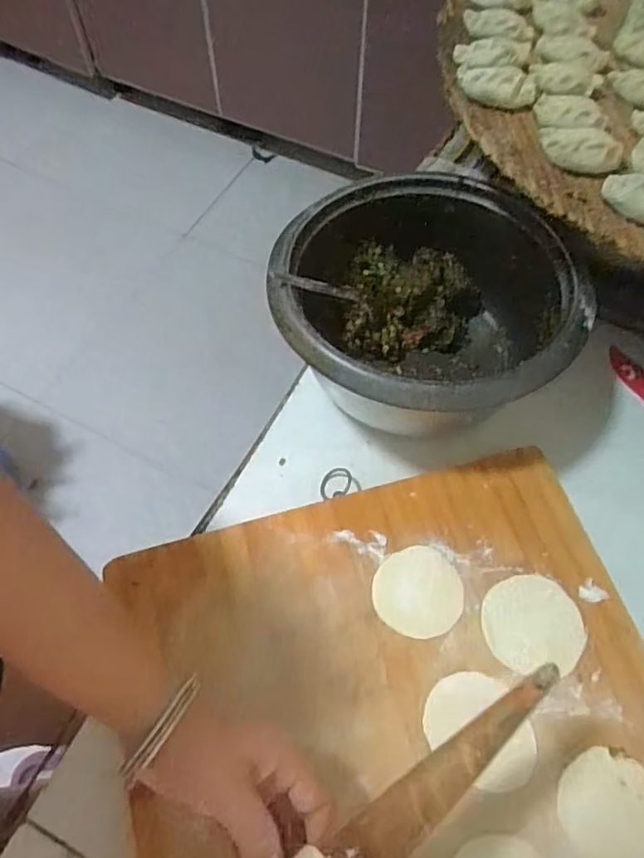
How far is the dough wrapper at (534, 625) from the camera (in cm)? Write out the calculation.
Edge pixels: (481, 625), (584, 625)
Actual span ~ 7.5 cm
Apparent span = 584 - 481 = 103 px
Focal length ~ 610 px
Distance = focal length * actual span / apparent span = 610 * 7.5 / 103 = 44.4 cm
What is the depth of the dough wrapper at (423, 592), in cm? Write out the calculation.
Edge pixels: (418, 545), (418, 640)
Actual span ~ 7.1 cm
Apparent span = 640 - 545 = 95 px
Distance = focal length * actual span / apparent span = 610 * 7.1 / 95 = 45.6 cm
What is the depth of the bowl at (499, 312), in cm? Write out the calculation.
Edge pixels: (267, 300), (595, 300)
Actual span ~ 29.0 cm
Apparent span = 595 - 267 = 328 px
Distance = focal length * actual span / apparent span = 610 * 29.0 / 328 = 53.9 cm
